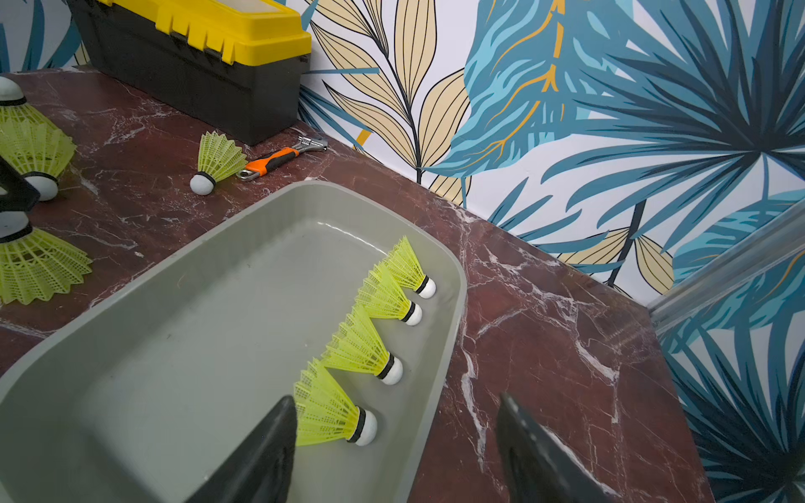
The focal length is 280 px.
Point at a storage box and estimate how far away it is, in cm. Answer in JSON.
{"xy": [219, 56], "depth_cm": 38.8}
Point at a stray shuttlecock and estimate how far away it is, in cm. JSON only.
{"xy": [356, 351], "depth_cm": 26.7}
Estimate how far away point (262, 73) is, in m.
0.43
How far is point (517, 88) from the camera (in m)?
0.47
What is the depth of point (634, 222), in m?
0.51
